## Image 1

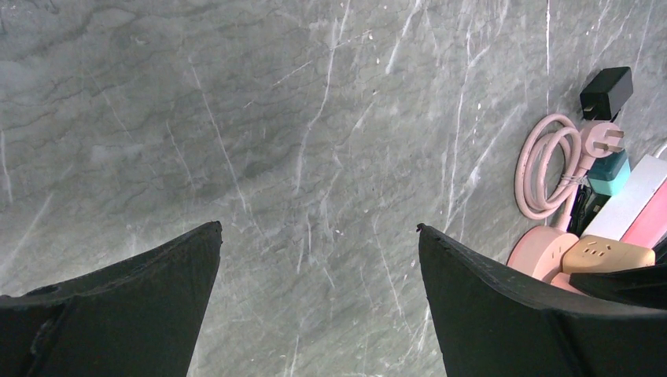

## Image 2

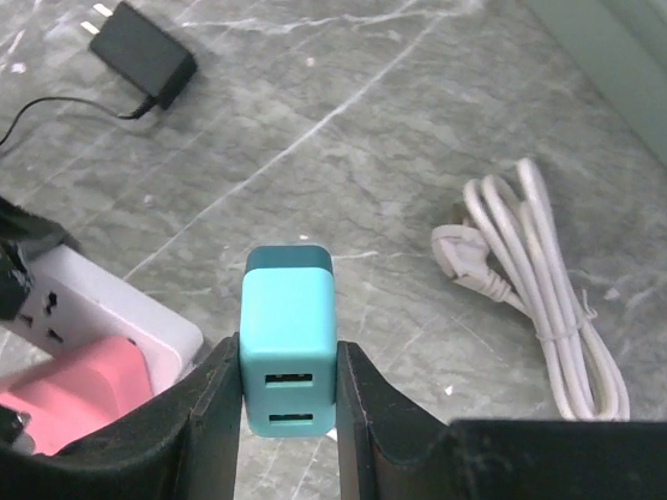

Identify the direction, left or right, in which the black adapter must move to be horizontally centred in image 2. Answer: right
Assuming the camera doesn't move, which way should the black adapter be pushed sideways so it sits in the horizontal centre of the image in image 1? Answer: left
